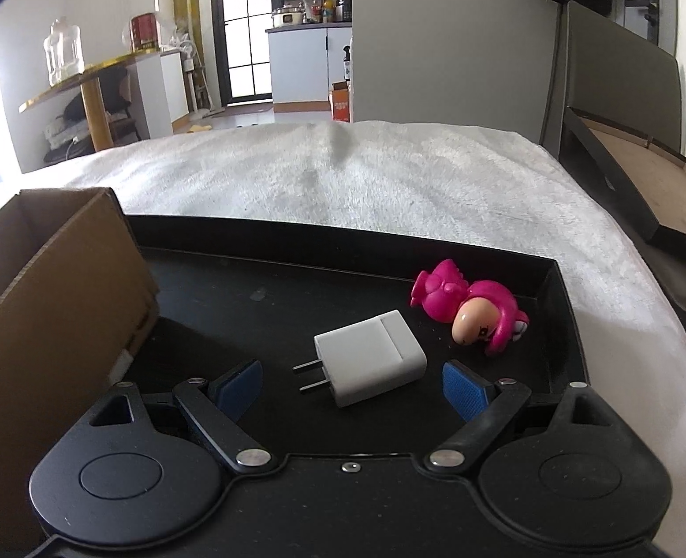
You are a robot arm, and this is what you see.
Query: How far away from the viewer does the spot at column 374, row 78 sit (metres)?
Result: 1.239 m
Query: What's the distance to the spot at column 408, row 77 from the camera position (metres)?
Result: 1.215 m
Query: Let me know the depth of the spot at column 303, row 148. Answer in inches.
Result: 17.7 in
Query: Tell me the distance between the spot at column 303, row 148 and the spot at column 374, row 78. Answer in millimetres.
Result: 1065 mm
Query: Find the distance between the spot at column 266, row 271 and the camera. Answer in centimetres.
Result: 22.6 cm
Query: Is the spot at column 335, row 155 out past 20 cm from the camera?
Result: yep
